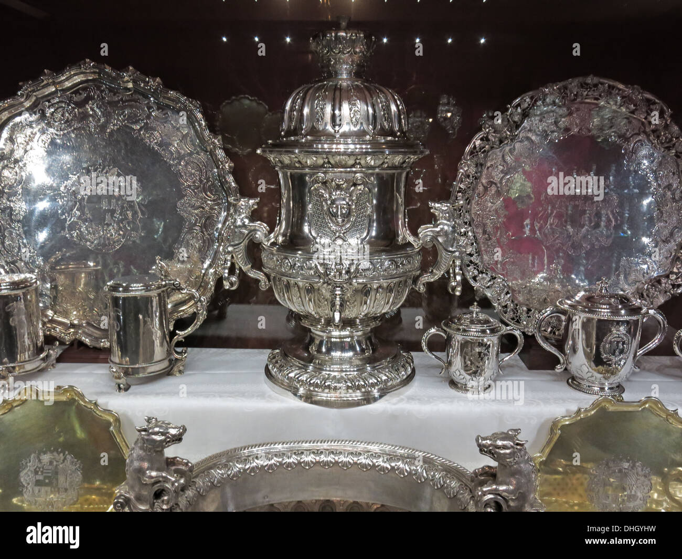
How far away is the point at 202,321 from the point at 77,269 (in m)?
0.32

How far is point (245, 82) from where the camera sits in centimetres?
138

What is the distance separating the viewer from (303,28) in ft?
4.42

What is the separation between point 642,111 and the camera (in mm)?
1292

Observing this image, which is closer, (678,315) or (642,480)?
(642,480)

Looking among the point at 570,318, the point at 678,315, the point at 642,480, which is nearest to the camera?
the point at 642,480

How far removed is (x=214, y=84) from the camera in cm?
138

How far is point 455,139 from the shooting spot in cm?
138

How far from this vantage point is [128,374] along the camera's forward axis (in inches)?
47.7

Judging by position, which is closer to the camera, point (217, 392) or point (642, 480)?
point (642, 480)

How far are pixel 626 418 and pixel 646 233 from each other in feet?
1.54

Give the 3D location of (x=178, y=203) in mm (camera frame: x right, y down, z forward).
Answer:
(-395, -183, 1369)

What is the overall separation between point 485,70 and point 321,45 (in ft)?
1.44

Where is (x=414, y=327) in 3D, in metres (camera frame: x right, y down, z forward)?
(0.19, 0.13, 1.49)

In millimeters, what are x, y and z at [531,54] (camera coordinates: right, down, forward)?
(451, -533, 1338)

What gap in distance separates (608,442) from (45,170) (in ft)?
4.48

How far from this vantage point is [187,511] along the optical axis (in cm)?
82

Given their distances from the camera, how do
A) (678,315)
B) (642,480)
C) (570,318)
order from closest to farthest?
(642,480), (570,318), (678,315)

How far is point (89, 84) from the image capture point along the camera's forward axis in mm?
1332

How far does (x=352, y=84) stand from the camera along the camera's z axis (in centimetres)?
113

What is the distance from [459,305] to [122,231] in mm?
867

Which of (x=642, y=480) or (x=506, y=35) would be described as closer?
(x=642, y=480)

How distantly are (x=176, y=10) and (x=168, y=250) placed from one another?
57 centimetres
